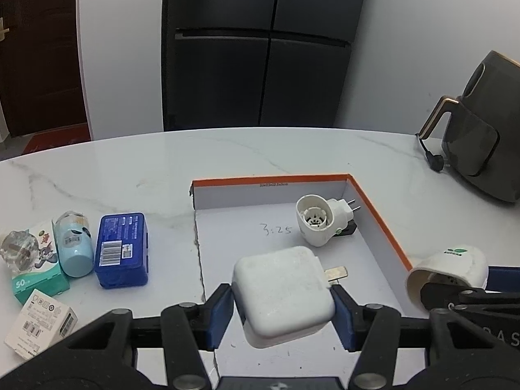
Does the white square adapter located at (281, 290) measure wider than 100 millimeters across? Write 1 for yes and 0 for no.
0
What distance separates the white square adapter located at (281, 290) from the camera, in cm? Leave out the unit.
12.8
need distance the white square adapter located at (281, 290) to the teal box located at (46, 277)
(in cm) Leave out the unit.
29.1
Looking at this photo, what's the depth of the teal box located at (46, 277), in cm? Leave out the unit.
26.0
